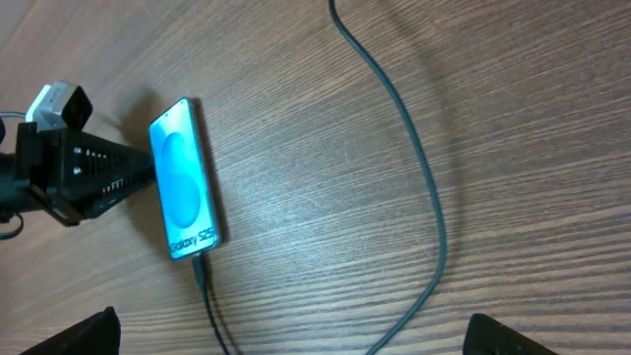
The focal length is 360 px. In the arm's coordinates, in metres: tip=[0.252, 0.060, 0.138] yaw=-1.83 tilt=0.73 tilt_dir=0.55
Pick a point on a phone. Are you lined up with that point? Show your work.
Phone: at (177, 154)
Going straight down, the gripper lands at: (424, 266)
Offset right in the picture ~ -0.221 m
Offset up in the picture ~ 0.088 m
Picture right, in the arm's axes = (cos(yaw), sin(yaw)) = (cos(-1.83), sin(-1.83)) = (-0.256, -0.967)
Picture up, in the arm's axes = (-sin(yaw), cos(yaw)) = (0.967, -0.256)
Move = offset right * picture right + offset up * picture up = -0.221 * (-0.256, -0.967) + 0.088 * (0.967, -0.256) = (0.142, 0.191) m
New position = tip + move = (0.252, 0.060) + (0.142, 0.191) = (0.394, 0.251) m
Distance to move = sqrt(0.142**2 + 0.191**2) = 0.238 m
Lined up (within 0.02 m)? 0.238 >= 0.02, so no
